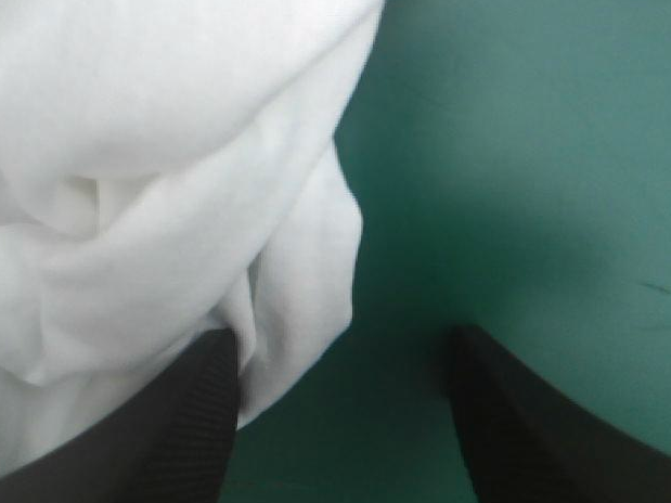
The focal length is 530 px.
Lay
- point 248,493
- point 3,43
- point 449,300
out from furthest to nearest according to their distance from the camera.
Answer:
1. point 248,493
2. point 449,300
3. point 3,43

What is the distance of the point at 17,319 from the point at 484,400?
89mm

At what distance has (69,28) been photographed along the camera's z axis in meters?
0.084

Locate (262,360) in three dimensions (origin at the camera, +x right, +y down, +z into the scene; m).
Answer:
(-0.015, 0.023, 0.114)

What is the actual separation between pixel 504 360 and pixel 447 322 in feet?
0.046

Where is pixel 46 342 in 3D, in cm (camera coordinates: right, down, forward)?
(-5.5, 1.7, 10.4)

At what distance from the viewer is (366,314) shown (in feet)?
0.365

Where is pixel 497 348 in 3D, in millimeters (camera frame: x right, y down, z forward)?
(31, 19, 106)

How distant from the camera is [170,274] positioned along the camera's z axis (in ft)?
0.313

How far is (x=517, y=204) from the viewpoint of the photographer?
99 millimetres

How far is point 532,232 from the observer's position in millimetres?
101

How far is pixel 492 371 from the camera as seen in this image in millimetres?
97

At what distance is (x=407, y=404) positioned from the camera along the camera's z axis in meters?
0.119

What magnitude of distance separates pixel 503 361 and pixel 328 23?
0.066m

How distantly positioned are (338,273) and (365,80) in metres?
0.036

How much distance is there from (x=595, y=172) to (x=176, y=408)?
82mm

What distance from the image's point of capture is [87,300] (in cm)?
9.8

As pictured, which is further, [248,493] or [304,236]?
[248,493]

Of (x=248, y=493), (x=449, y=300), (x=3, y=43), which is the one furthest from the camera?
(x=248, y=493)

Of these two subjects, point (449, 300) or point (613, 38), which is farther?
point (449, 300)

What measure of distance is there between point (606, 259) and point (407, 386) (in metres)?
0.047

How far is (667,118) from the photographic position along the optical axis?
0.301 ft

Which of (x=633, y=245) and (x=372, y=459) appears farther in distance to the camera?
(x=372, y=459)
